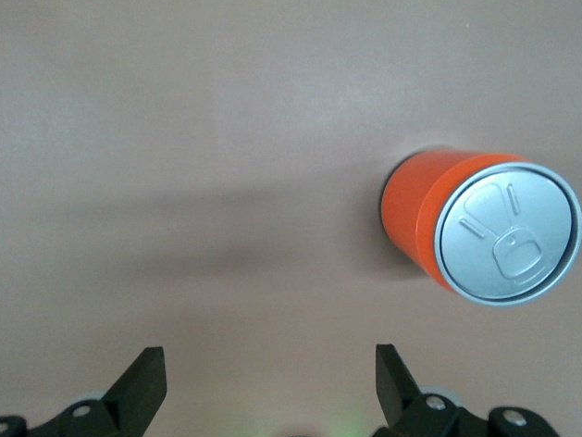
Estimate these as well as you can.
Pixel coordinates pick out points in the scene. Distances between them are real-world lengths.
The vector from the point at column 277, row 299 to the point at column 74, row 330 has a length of 37 centimeters.
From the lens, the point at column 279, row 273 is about 61 centimeters away.
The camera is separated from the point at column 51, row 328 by 63 centimeters.
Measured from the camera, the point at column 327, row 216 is 59 centimeters away.
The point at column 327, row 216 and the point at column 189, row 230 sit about 23 centimeters from each other.
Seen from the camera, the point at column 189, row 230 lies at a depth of 60 centimeters.
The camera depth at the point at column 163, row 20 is 53 centimeters.
